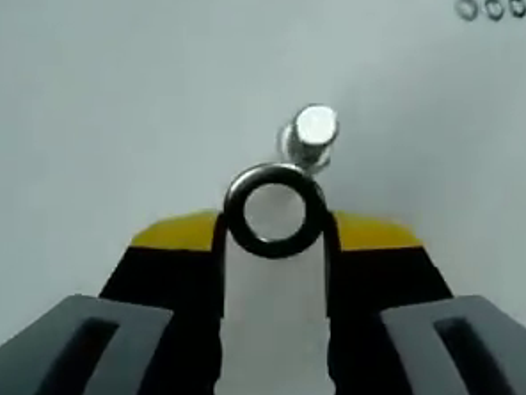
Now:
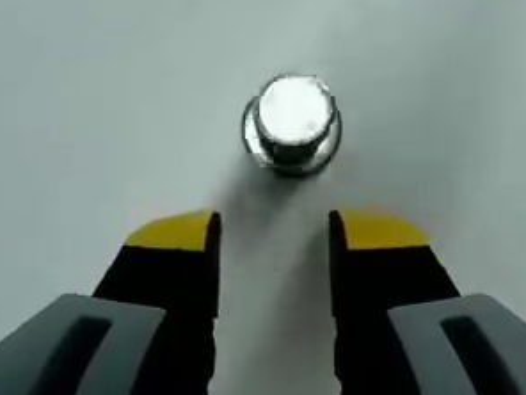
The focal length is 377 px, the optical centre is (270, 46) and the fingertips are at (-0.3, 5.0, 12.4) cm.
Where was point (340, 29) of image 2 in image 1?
[348, 86]
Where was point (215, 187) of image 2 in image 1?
[223, 189]
